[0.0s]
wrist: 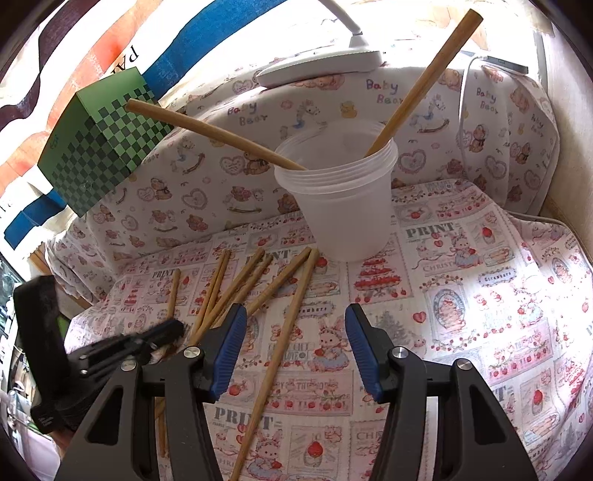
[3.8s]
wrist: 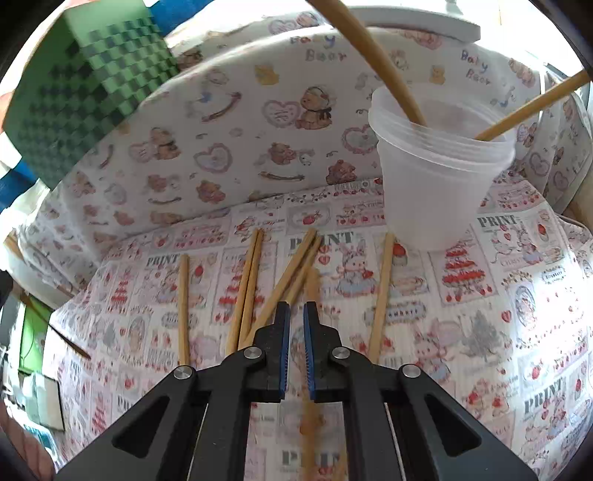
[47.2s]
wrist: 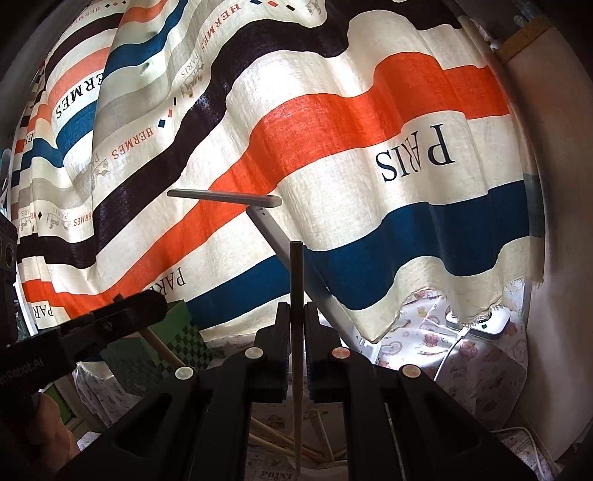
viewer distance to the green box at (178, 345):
31 cm
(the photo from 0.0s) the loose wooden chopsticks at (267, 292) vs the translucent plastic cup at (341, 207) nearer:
the translucent plastic cup
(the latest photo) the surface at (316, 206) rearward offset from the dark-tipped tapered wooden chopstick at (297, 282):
8 cm
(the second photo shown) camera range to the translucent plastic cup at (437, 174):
9 cm
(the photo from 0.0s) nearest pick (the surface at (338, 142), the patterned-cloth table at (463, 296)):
the patterned-cloth table at (463, 296)
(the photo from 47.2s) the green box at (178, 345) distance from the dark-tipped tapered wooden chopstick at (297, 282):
31 cm
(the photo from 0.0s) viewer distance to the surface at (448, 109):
16 cm
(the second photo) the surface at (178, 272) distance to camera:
21 cm
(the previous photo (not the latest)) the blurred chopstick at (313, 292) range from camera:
16 cm
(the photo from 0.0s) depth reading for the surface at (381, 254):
20 cm
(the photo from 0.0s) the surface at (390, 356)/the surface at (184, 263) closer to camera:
the surface at (390, 356)
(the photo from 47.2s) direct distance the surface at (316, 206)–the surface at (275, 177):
6 cm
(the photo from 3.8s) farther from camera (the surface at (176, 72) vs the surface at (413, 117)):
the surface at (176, 72)
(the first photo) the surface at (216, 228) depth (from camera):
30 cm
